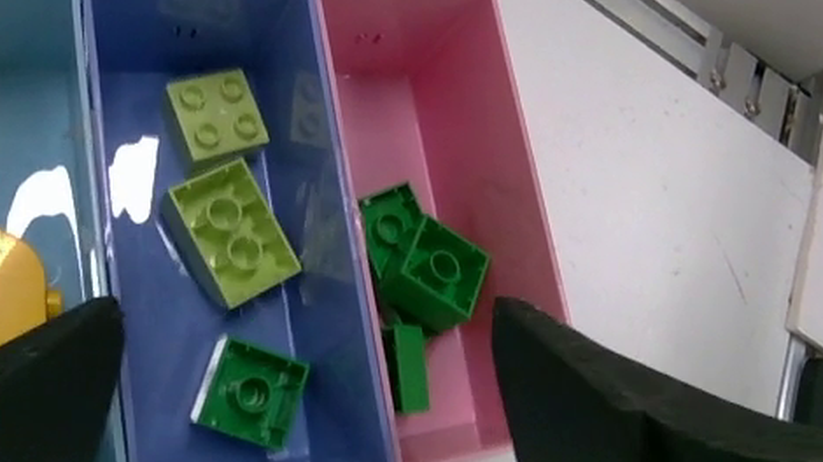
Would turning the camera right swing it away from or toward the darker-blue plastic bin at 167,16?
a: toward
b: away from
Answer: b
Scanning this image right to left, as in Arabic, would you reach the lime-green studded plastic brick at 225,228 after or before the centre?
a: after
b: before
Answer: a
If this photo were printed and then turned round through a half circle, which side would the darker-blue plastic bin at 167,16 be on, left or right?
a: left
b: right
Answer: b
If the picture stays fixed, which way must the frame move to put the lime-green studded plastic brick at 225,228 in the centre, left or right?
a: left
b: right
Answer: a
